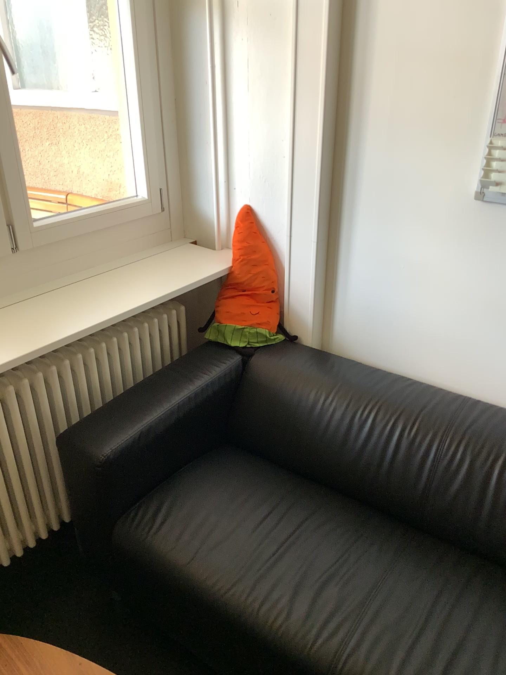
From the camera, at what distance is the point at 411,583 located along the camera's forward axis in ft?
4.56

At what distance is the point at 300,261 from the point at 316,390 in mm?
455

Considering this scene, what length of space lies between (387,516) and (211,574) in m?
0.56

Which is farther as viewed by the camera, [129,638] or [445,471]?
[129,638]

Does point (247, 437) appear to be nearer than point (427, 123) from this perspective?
No

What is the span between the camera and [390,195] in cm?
169

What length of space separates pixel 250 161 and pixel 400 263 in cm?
64

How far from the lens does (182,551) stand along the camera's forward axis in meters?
1.47

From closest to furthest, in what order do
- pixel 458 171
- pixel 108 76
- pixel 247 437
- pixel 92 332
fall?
pixel 458 171 < pixel 92 332 < pixel 247 437 < pixel 108 76

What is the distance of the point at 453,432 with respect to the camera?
5.16ft

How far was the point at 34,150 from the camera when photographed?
2.78 meters

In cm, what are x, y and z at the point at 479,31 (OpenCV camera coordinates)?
(56, -74, 138)

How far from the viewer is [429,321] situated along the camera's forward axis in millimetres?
1760

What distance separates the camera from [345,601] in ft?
4.36

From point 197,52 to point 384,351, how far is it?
121cm

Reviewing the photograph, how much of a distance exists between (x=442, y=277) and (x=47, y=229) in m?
1.25

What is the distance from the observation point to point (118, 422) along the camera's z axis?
181 cm

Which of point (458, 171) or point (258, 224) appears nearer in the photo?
point (458, 171)

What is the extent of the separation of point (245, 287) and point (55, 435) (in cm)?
81

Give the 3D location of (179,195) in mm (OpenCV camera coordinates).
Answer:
(-292, -542, 2244)

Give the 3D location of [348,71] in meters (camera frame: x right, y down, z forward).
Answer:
(0.28, -0.76, 1.63)

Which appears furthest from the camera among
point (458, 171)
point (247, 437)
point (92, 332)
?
point (247, 437)

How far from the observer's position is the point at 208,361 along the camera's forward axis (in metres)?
2.03
